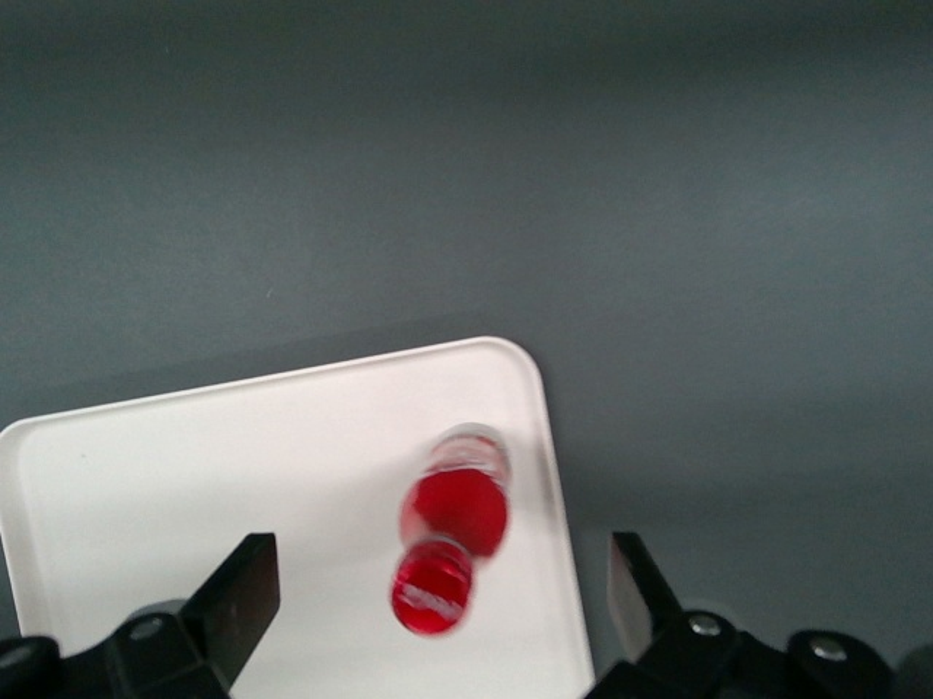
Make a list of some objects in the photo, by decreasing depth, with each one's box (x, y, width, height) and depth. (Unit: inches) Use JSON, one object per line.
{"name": "white tray", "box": [0, 338, 593, 361], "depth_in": 14.8}
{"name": "red plastic bottle", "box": [391, 424, 119, 211], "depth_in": 9.2}

